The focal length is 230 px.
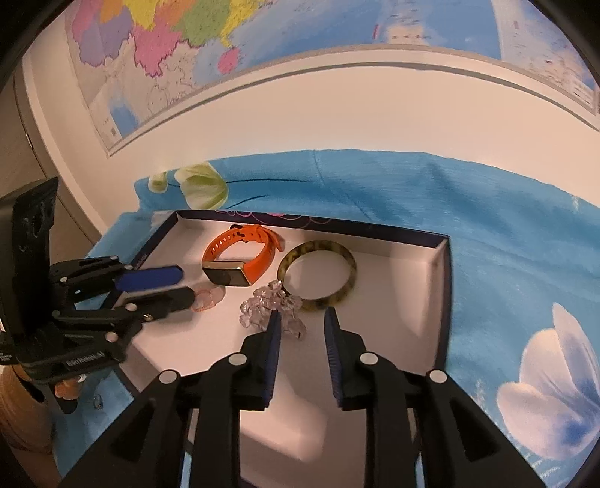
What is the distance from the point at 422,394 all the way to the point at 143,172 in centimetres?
58.4

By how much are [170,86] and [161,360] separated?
34.7 cm

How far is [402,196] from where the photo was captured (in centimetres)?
20.7

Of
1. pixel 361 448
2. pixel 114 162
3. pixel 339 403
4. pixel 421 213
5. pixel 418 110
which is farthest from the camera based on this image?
pixel 114 162

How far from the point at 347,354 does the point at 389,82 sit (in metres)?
0.22

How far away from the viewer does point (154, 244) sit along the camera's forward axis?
238 millimetres

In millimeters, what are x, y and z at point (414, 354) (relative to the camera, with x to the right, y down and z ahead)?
(70, 59, 121)

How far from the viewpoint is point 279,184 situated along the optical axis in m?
0.26

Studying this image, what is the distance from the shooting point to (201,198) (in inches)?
13.58

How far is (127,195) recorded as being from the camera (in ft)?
1.72

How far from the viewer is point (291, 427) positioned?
4.34 inches

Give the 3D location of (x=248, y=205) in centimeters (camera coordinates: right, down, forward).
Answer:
(-7.3, -7.6, 30.9)

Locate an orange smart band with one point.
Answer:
(240, 259)

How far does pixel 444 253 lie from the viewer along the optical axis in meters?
0.14

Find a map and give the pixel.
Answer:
(263, 45)

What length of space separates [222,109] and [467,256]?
1.025ft

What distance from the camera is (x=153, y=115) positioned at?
269 millimetres

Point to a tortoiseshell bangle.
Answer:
(319,278)

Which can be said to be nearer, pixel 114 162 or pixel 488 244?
pixel 488 244

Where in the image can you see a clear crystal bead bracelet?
[270,308]

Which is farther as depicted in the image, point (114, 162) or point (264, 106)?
point (114, 162)

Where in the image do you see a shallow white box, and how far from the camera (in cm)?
(413, 338), 12.9 cm
